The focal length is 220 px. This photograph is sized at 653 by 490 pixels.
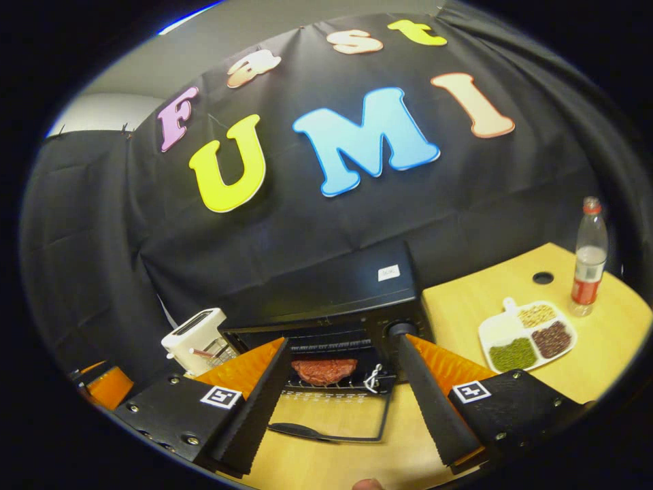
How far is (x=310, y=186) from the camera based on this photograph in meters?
0.56

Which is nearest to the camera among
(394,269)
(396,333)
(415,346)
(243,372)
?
(243,372)

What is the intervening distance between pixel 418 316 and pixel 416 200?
37.3 cm

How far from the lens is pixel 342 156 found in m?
0.53

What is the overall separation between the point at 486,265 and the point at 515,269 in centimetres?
8.8

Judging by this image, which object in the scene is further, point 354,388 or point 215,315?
point 215,315

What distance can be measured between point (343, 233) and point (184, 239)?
61.0 cm

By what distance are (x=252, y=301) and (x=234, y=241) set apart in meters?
0.33

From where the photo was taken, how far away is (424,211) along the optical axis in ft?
1.62

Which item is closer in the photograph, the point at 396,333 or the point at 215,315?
the point at 396,333

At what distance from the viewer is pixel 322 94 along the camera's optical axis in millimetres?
497

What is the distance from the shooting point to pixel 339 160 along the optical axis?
0.53 meters

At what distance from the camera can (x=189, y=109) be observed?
59.1cm

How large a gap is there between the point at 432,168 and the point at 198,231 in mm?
772

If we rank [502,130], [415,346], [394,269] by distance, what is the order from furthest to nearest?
[502,130]
[394,269]
[415,346]

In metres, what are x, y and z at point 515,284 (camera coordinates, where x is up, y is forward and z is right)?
(-0.095, 0.333, 0.405)

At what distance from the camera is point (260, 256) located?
65.0cm

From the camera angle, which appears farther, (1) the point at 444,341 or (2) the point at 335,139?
(2) the point at 335,139

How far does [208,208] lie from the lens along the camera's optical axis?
66.2 centimetres

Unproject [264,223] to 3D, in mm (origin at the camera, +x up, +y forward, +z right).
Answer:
(71, 623, -183)

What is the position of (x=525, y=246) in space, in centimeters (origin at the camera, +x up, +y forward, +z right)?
(-0.1, 40.8, 53.1)

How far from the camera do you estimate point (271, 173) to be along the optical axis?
0.58 m
